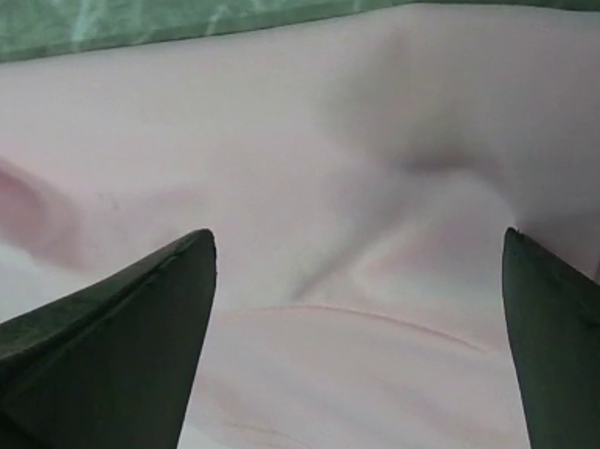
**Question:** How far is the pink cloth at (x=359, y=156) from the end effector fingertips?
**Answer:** ~3.6 centimeters

